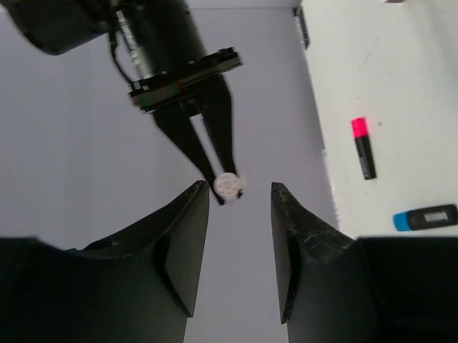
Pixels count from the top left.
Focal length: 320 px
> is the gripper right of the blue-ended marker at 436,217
No
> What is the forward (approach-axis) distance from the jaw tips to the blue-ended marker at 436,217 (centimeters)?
Still 9.6 cm.
